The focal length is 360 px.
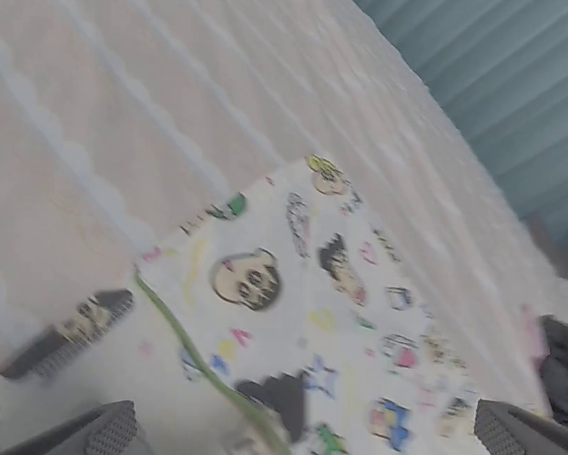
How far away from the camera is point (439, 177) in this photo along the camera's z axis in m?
0.61

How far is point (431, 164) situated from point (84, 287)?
1.972 ft

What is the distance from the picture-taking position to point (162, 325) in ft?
0.57

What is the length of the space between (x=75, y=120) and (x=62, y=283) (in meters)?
0.10

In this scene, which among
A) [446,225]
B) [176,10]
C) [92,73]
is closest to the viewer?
[92,73]

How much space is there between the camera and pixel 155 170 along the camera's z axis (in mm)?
218

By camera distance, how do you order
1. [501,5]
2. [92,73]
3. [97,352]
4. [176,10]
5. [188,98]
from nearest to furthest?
[97,352], [92,73], [188,98], [176,10], [501,5]

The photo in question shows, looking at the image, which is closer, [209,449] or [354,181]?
[209,449]

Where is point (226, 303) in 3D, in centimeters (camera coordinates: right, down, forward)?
(-3.2, 4.2, 19.9)

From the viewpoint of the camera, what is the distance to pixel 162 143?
232 millimetres

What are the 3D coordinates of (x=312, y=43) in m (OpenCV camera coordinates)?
(0.040, -0.281, 0.516)

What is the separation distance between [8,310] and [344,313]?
0.21 metres

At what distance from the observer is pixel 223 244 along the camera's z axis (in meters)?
0.22

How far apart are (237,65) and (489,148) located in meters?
1.31

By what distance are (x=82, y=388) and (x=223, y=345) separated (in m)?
0.07

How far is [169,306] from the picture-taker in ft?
0.58

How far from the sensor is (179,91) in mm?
268

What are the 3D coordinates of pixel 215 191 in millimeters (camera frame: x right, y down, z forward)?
(-46, -24, 243)

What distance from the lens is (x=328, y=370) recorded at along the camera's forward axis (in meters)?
0.23

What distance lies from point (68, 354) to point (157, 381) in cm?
4.3

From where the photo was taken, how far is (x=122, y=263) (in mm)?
176

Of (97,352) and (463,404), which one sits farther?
(463,404)

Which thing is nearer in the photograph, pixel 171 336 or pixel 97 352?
pixel 97 352
